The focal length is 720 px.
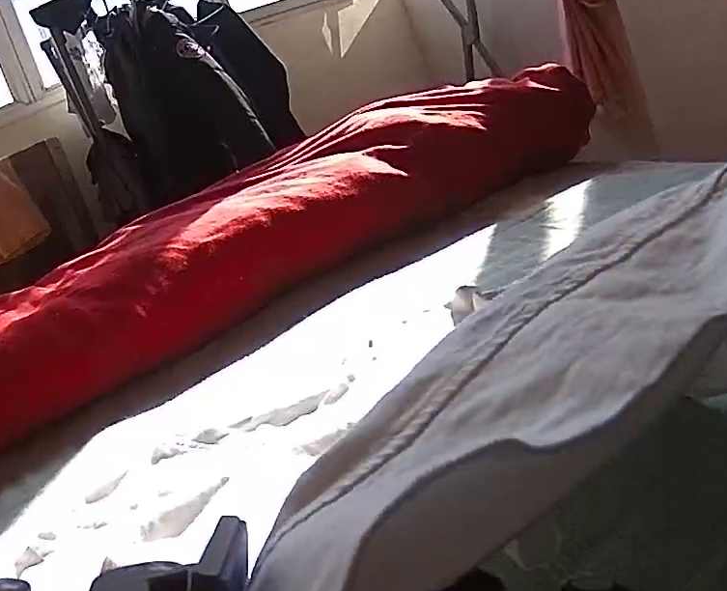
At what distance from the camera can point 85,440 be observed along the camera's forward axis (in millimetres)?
624

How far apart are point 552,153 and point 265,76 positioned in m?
1.40

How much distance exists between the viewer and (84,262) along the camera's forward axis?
1.05 metres

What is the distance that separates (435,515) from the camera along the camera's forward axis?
0.310ft

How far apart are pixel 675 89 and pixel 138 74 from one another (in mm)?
1452

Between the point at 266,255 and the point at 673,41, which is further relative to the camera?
the point at 673,41

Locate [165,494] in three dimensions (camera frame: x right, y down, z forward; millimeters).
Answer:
(-134, 135, 464)

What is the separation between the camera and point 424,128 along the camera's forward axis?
958mm

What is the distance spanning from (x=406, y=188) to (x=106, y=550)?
0.60 m

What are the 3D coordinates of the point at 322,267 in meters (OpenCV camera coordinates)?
(-0.047, -0.033, 0.835)

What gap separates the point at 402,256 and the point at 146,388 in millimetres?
320

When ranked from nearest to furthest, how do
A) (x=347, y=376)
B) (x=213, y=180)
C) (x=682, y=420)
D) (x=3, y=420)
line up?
(x=682, y=420) → (x=347, y=376) → (x=3, y=420) → (x=213, y=180)

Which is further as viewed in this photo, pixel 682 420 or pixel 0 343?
pixel 0 343

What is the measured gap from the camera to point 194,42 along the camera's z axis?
1.65 metres

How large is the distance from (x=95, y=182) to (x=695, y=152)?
1.77 meters

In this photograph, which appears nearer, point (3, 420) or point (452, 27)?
point (3, 420)

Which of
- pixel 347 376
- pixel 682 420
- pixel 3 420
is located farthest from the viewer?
pixel 3 420

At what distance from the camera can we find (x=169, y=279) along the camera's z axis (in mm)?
767

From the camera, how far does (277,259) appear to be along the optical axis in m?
0.81

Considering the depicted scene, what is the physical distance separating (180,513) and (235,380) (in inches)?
8.13

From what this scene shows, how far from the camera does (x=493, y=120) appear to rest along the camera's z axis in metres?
0.99

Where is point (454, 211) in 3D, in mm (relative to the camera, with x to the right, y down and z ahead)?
(118, -109, 928)

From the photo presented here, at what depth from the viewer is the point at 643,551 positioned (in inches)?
10.43
